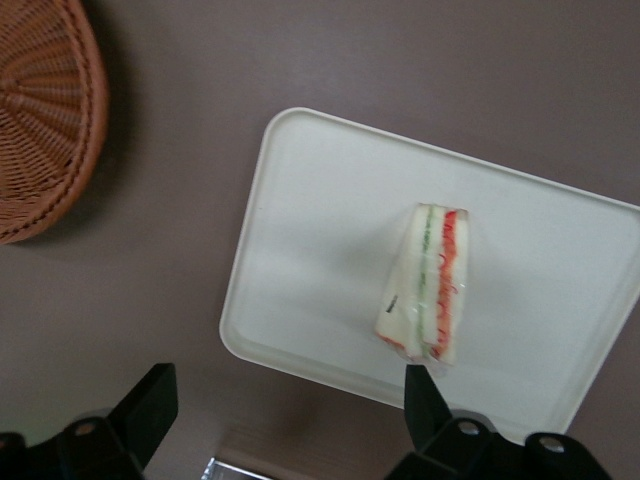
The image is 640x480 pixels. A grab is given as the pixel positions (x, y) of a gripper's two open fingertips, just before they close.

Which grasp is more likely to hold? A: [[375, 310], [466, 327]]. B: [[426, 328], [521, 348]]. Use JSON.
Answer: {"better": "A", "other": "finger_hits_object"}

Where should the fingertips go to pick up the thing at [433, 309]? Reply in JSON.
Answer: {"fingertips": [[387, 277], [469, 289]]}

